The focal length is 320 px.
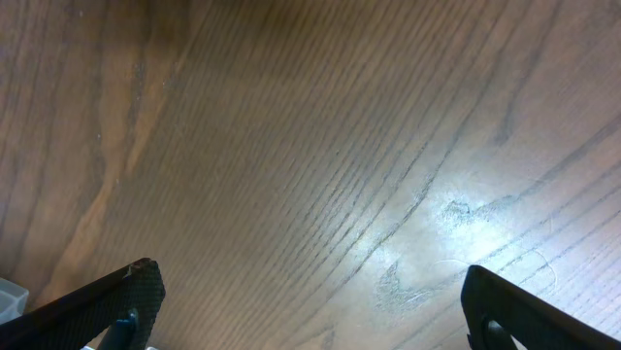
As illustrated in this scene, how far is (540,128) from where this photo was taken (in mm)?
177

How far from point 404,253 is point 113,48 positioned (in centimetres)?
21.9

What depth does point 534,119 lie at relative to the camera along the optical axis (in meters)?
0.175

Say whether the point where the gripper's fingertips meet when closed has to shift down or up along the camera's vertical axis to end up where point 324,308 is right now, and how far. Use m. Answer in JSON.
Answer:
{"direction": "down", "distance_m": 0.064}

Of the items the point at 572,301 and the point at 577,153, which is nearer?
the point at 577,153

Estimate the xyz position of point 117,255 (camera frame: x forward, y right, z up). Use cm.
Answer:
(22.9, -13.9, -6.0)

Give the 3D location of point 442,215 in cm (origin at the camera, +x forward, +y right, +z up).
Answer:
(19.9, 8.6, -2.6)

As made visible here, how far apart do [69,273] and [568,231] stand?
1.153ft

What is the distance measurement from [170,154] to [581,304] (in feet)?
0.963

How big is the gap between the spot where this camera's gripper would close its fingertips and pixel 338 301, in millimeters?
147

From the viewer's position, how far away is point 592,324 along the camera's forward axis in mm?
219

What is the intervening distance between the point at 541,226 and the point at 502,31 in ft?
0.398

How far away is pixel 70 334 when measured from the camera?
6.3cm

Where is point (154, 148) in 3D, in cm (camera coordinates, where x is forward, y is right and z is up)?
(19.8, -9.7, 1.6)

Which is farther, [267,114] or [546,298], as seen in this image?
[546,298]

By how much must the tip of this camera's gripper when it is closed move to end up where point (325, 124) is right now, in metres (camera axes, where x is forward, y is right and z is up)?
(0.090, 0.011, 0.063)

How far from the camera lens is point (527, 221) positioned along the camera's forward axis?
196mm

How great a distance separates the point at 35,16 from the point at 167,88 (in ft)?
0.268

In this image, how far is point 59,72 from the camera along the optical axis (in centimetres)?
18.6

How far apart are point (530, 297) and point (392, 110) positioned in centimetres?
12.7

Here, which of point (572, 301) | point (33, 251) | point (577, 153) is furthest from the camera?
point (33, 251)

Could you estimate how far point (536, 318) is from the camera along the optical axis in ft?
0.211

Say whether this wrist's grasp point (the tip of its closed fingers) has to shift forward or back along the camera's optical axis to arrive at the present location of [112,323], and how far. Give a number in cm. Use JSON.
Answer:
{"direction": "back", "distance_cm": 2.0}

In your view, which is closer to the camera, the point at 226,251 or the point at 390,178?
the point at 390,178

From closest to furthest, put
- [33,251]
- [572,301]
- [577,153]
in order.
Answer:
[577,153]
[572,301]
[33,251]

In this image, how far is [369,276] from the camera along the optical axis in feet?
0.718

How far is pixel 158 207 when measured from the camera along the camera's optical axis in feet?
0.698
